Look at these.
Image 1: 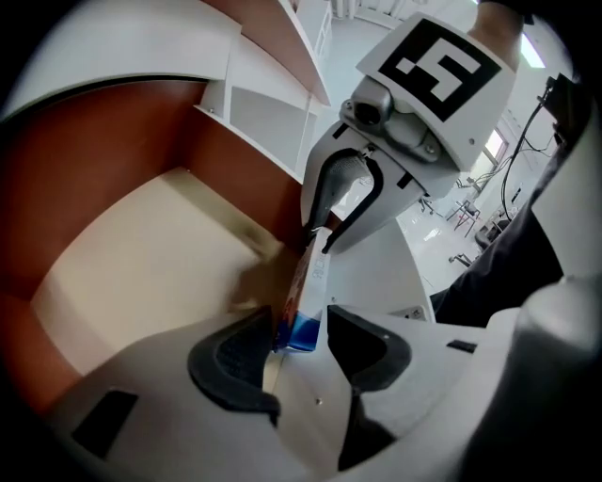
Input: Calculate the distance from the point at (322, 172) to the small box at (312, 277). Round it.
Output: 9 cm
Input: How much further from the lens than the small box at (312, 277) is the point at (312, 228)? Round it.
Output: 3 cm
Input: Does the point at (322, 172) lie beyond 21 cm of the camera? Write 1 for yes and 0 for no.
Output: 0
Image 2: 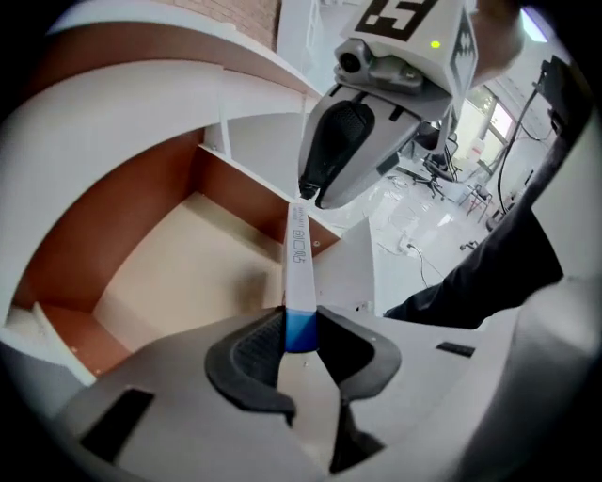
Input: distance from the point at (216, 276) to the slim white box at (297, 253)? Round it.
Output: 14 cm
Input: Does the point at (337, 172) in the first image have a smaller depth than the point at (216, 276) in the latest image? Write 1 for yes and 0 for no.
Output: 1
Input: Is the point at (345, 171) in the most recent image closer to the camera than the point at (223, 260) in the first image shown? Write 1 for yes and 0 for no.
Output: 1
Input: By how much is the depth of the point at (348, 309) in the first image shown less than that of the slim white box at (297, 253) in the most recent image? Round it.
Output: 4 cm
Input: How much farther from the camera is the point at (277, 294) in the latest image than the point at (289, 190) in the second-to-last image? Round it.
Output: 6 cm
